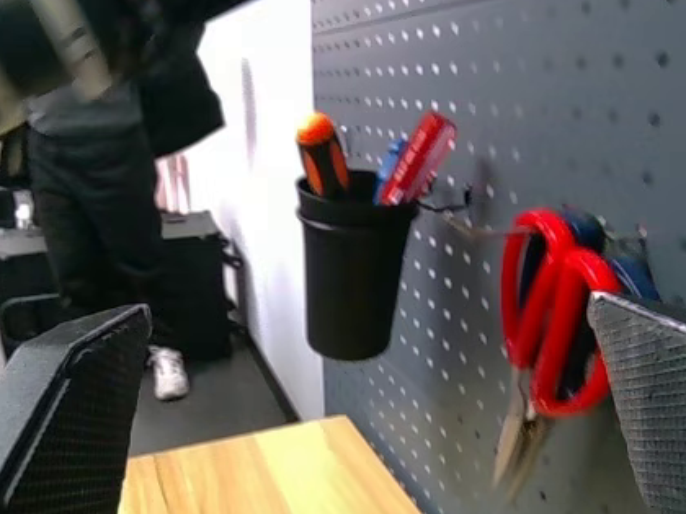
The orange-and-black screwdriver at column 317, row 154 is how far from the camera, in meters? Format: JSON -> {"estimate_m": 0.382}
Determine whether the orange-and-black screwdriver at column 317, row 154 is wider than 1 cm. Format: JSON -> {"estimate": true}
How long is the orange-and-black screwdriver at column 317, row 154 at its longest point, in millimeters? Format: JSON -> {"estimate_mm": 53}
